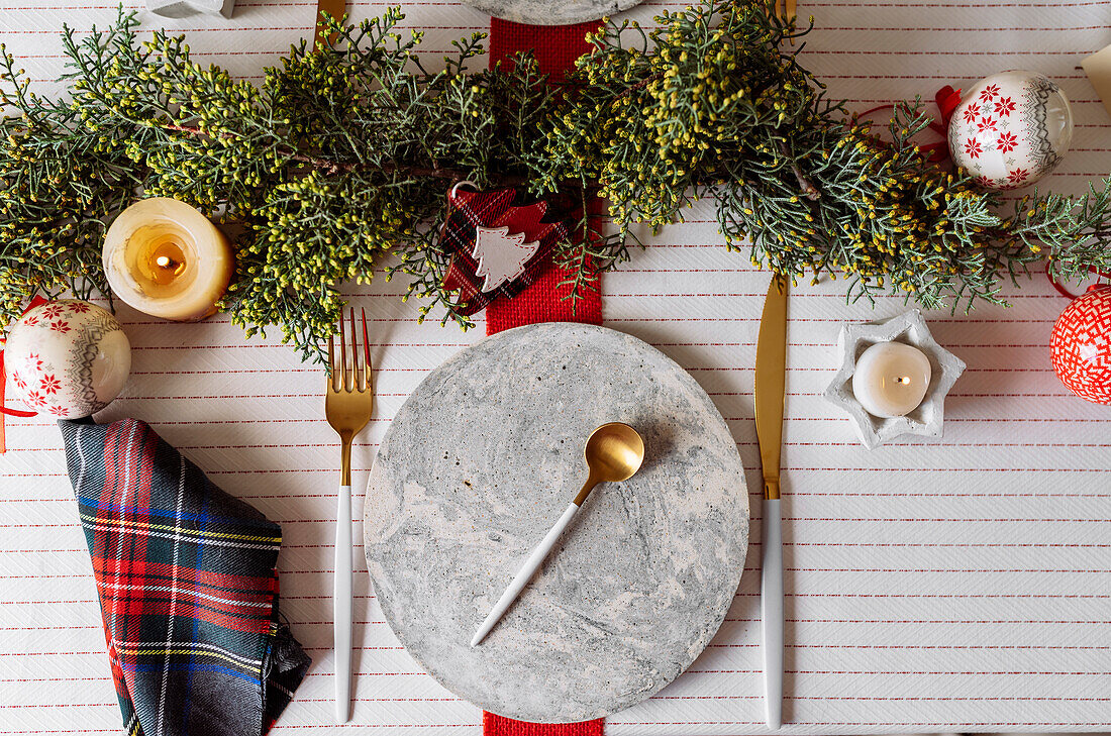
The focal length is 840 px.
Question: Looking at the picture, what's the actual width of the lit white pillar candle @ (167, 259) (centimeters)? Digits only.
Answer: 6.4

Question: The grey stone plate @ (520, 487) — how wide is it in reality (centimeters)? Digits only.
Answer: 20.8

Question: In the real world, how wide is the white concrete star dish @ (933, 393) (centimeters)? Digits only.
Answer: 7.2

